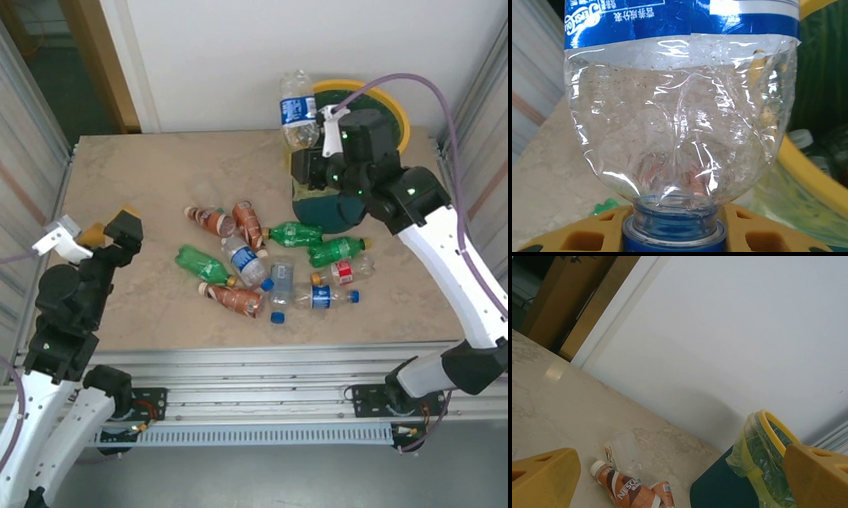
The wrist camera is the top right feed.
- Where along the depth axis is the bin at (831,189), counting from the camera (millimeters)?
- The depth is 161 millimeters.
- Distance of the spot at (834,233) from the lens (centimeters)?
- I'd estimate 21.6 centimeters.
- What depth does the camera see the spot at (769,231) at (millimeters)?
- 67 millimeters, roughly.
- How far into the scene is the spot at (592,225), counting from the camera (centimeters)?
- I'd say 7.0 centimeters.
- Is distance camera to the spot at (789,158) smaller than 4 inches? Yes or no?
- no
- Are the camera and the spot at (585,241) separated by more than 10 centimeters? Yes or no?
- no
